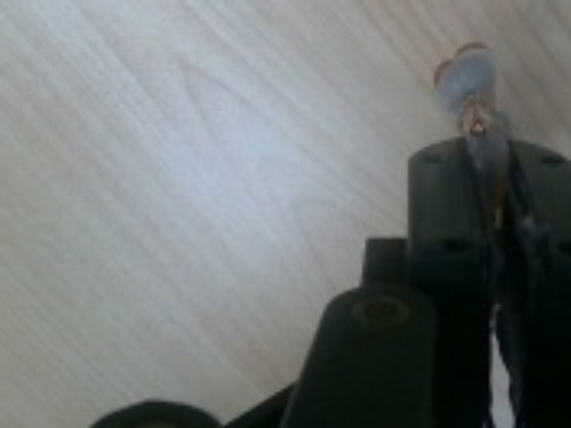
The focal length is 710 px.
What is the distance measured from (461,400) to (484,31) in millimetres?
121

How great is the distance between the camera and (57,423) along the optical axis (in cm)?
22.4

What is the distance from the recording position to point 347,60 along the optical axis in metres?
0.184

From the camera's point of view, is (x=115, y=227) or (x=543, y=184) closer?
(x=543, y=184)

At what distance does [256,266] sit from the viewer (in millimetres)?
203

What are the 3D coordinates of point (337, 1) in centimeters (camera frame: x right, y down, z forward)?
(1.4, -5.5, 18.0)

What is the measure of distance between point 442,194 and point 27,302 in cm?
15.5

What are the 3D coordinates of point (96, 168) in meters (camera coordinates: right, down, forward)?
(-0.050, -0.013, 0.202)

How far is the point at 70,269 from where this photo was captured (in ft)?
0.693

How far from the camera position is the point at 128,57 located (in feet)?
0.633

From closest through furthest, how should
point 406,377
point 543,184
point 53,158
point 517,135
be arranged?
point 406,377 < point 543,184 < point 517,135 < point 53,158

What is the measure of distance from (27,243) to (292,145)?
7.8 cm

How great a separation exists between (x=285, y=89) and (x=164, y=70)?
32 mm

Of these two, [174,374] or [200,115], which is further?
[174,374]

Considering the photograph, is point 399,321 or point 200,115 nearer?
point 399,321

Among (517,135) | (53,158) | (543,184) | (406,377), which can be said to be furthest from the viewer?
(53,158)

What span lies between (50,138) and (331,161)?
0.075 meters

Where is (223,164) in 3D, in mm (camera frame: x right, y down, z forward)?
(-16, -13, 197)

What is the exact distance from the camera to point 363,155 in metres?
0.190

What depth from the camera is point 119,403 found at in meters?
0.220

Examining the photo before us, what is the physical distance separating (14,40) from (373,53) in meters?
0.093

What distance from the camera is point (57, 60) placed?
0.644 feet

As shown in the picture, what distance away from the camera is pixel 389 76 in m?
0.183
